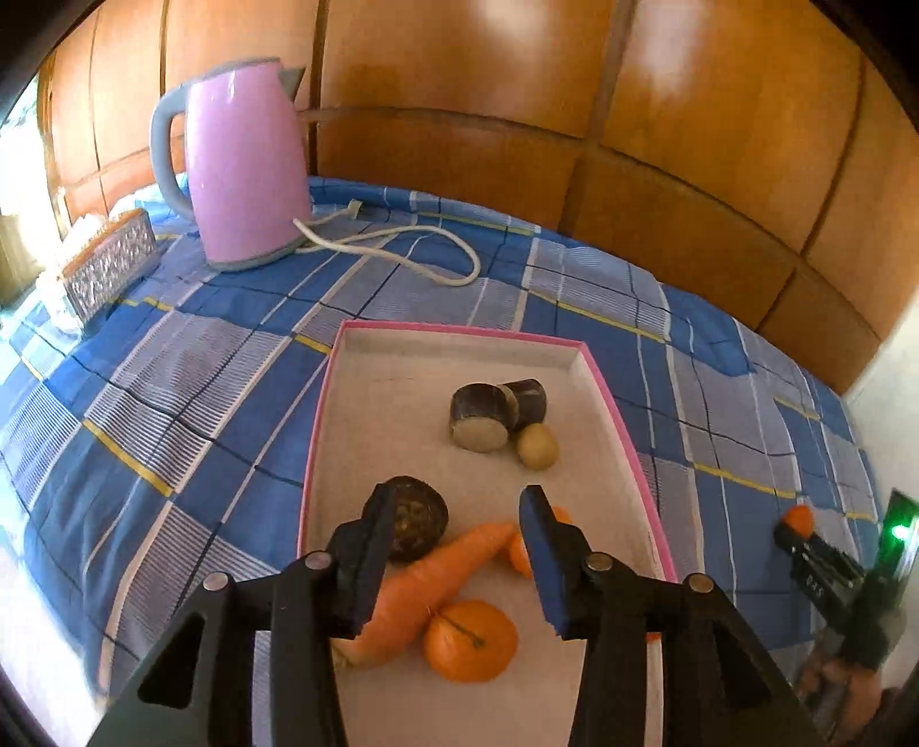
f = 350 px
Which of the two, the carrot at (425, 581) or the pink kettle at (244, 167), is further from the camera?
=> The pink kettle.
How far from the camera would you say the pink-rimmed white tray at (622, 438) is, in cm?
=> Approximately 21.2 centimeters.
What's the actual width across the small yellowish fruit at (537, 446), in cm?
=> Approximately 2.6 centimeters.
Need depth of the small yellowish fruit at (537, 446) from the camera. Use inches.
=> Approximately 8.1 inches.
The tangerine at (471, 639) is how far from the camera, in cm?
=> Approximately 11.8 centimeters.
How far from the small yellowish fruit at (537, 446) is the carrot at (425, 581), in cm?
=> Approximately 10.4 centimeters.
